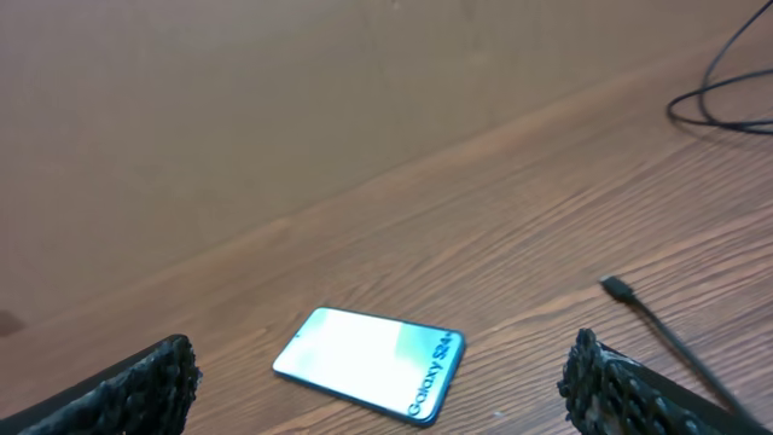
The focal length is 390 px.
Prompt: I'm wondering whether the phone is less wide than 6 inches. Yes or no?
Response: yes

